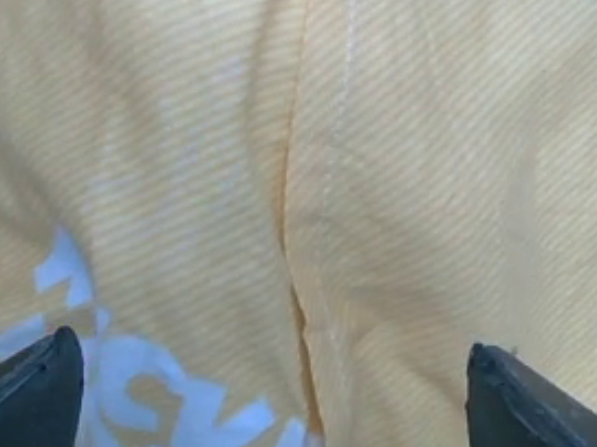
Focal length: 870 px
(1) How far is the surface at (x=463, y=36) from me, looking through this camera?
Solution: Approximately 8.5in.
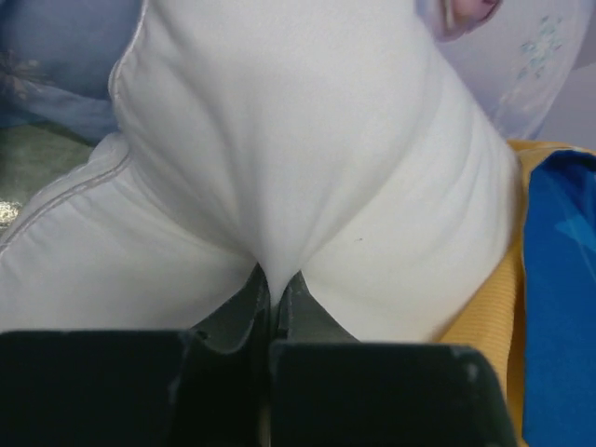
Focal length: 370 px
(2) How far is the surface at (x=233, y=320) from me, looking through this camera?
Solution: Approximately 3.4in.
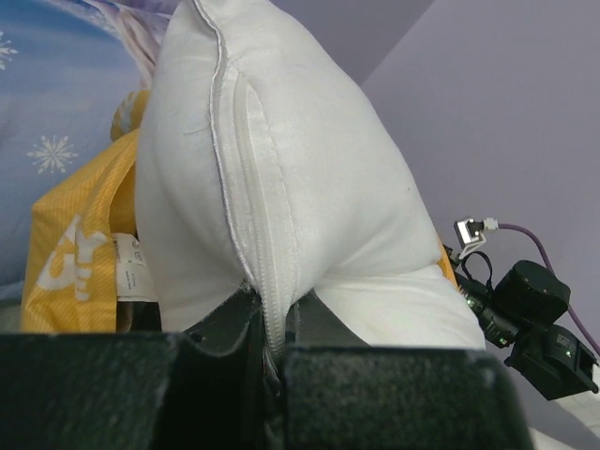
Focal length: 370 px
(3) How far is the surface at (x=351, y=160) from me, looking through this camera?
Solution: Approximately 5.2in.
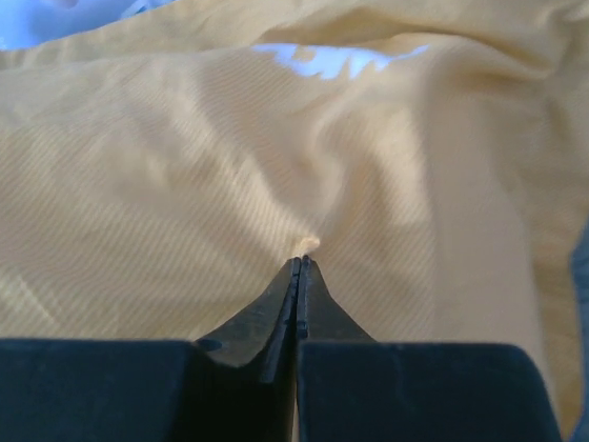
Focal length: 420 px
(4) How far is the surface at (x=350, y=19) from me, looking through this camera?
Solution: Approximately 8.8in.
